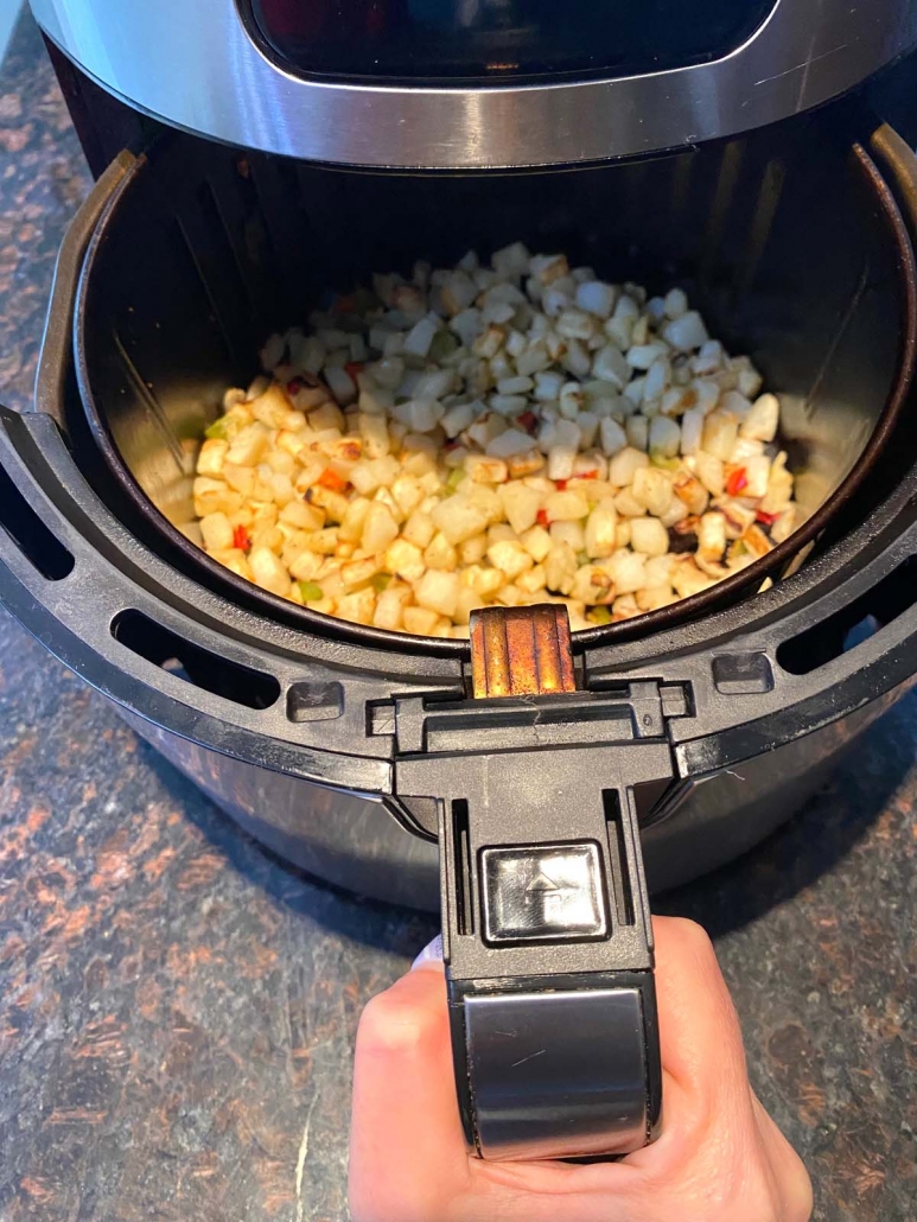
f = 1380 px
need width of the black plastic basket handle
approximately 38 mm
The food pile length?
approximately 198 mm
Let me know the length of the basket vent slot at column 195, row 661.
approximately 41 mm
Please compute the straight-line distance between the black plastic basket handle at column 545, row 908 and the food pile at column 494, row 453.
approximately 245 mm
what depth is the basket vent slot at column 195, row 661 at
approximately 311 mm
